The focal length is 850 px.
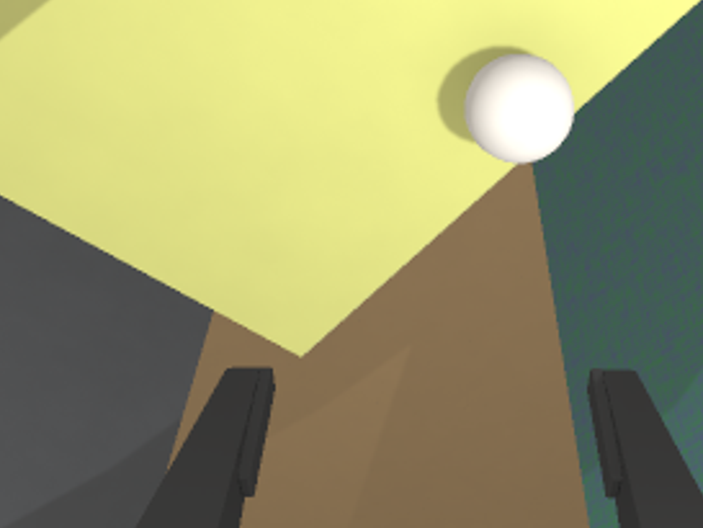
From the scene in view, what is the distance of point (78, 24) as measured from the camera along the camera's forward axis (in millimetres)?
451

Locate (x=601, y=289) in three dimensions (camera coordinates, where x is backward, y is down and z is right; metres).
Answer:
(-0.866, 0.028, 0.261)

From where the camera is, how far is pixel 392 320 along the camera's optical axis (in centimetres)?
182.4

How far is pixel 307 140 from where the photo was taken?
487 millimetres

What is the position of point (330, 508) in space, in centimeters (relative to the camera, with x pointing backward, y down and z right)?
(-230.1, 64.0, -4.9)

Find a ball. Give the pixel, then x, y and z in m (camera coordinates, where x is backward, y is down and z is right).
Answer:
(518,109), at (-0.402, -0.075, 0.081)

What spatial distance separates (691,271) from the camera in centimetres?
76.5

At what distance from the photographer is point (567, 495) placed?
7.239ft

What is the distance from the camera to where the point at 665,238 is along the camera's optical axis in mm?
819

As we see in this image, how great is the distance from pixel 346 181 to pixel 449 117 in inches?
2.97

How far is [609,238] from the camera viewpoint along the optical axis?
2.948 feet

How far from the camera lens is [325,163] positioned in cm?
49.7
